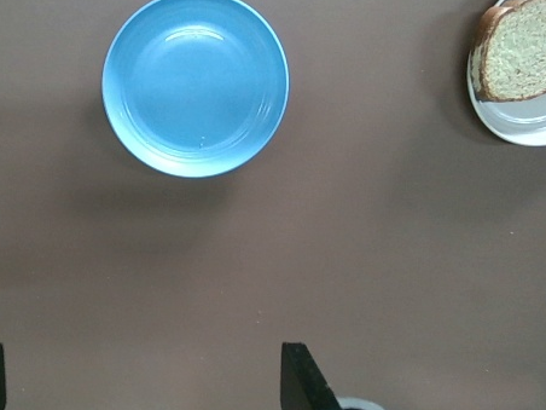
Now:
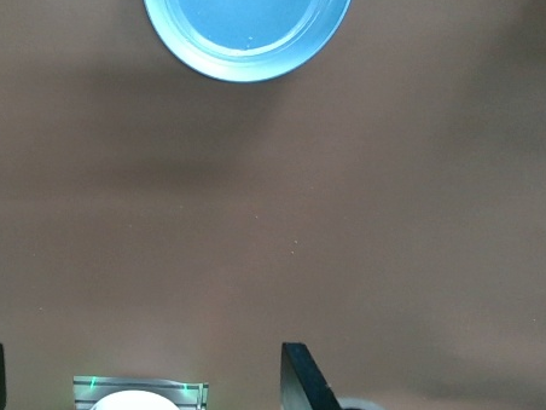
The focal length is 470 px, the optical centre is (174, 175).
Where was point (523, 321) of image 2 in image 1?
[477, 372]
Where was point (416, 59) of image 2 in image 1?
[350, 148]
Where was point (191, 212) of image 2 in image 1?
[161, 291]
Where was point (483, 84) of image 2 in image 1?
[411, 165]
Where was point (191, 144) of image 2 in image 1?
[157, 231]
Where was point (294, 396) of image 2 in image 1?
on the gripper
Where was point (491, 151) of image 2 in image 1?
[425, 222]
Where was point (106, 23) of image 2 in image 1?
[75, 130]
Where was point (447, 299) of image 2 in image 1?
[405, 356]
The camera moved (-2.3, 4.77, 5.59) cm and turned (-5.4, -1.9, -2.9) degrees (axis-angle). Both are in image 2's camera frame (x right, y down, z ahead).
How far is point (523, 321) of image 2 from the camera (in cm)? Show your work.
In image 1: (477, 372)
Lens distortion: small
Corrected for the turn = (477, 372) rotated by (5.4, 1.9, 2.9) degrees = (479, 340)
Shift in x = 479 - 523 = -44 px
Pixels from centre = 479 - 174 = 305 px
Depth = (focal length * move right - pixels from centre * move ahead) / shift = (470 * (-2.3) - 305 * 5.59) / (-44) = (-1081 - 1704.95) / (-44) = -2785.95 / (-44) = 63.3 cm
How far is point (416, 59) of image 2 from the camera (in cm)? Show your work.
In image 1: (350, 148)
Lens distortion: small
Corrected for the turn = (350, 148) rotated by (5.4, 1.9, 2.9) degrees = (372, 112)
Shift in y = 112 - 59 = 53 px
Pixels from centre = 112 - 175 = -63 px
Depth = (focal length * move down - pixels from centre * move ahead) / shift = (470 * 4.77 - (-63) * 5.59) / 53 = (2241.9 - (-352.17)) / 53 = 2594.07 / 53 = 48.9 cm
